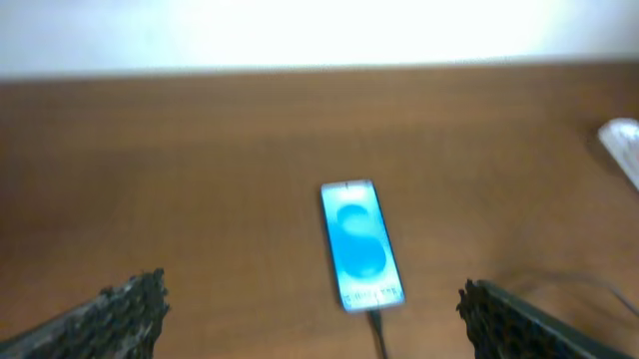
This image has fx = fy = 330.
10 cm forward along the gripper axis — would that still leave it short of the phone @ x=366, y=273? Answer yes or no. Yes
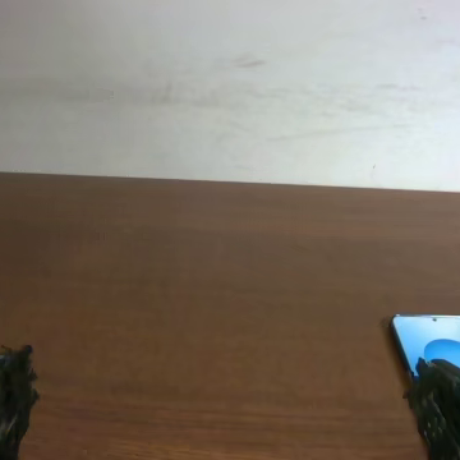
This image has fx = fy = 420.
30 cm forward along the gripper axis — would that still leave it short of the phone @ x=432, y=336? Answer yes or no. No
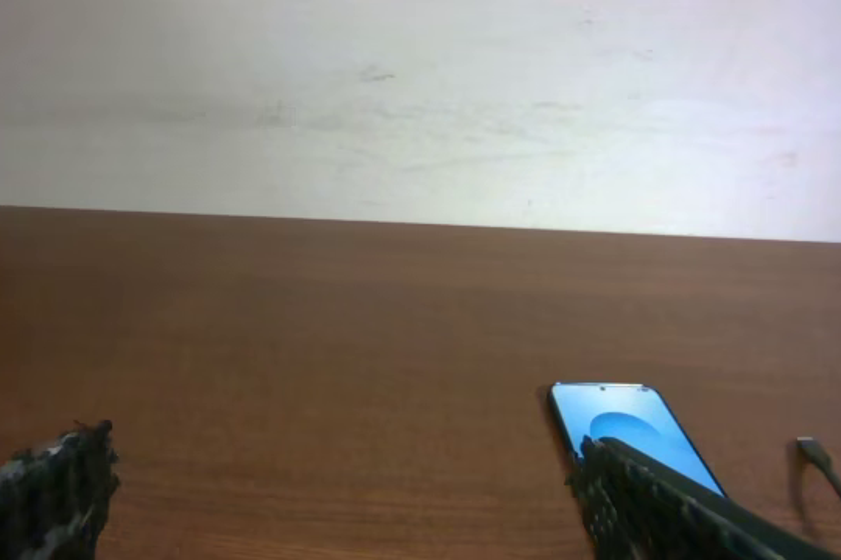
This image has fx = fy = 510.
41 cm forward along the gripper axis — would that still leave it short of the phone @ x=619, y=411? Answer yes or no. No
